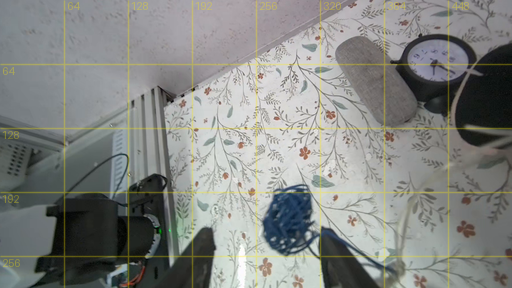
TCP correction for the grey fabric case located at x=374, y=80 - 6.4 inches right; 0.8 inches up.
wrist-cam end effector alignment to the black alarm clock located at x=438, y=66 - 9.5 inches right; 1.6 inches up.
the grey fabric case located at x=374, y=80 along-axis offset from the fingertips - 9.2 inches.
